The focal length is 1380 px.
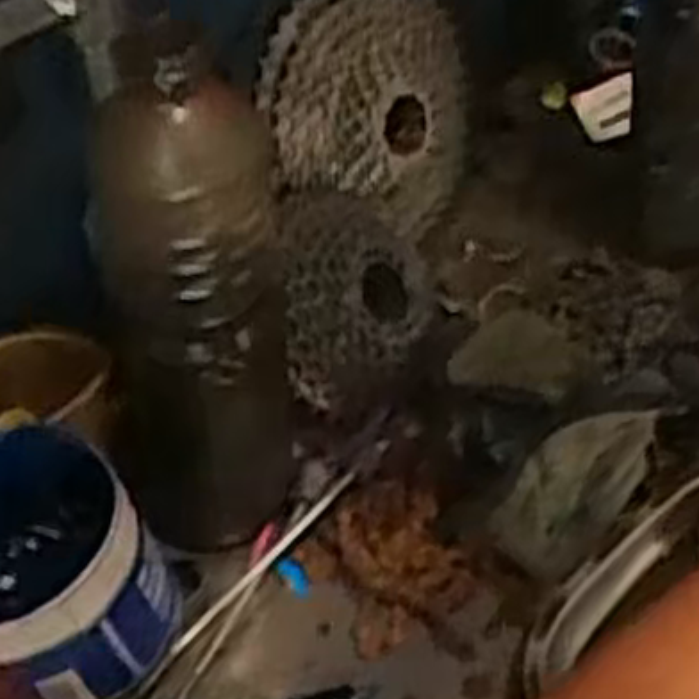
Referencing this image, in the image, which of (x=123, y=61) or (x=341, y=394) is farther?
(x=341, y=394)

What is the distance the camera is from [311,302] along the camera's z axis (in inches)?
27.36

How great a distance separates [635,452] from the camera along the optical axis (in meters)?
0.678

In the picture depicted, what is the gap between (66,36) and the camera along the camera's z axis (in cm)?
59.0

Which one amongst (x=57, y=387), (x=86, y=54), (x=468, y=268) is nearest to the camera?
(x=86, y=54)

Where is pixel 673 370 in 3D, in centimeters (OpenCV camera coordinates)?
(18.3, 1.2, 77.1)

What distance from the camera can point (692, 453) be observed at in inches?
27.64

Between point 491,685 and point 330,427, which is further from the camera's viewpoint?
point 330,427

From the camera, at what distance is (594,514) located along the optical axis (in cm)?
67.5

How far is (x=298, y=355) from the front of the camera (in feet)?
2.279

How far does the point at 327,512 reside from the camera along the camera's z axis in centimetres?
68.0

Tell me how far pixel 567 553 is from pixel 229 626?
0.556ft

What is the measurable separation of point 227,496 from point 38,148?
0.795 feet

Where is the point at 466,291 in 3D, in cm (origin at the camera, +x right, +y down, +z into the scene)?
(7.0, -3.4, 82.5)

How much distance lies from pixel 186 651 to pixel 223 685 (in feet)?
0.087

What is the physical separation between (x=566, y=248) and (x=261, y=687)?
34.6 centimetres

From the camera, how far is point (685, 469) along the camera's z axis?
70.4cm

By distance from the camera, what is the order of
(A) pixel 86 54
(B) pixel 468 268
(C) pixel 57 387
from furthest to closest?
(B) pixel 468 268 > (C) pixel 57 387 > (A) pixel 86 54

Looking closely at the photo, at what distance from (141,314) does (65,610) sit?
175 mm

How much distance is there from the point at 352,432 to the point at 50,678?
22.6cm

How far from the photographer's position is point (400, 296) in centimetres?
73.0

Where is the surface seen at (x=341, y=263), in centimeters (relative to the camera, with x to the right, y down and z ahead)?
(-0.4, -4.4, 71.3)

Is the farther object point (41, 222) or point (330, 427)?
point (330, 427)
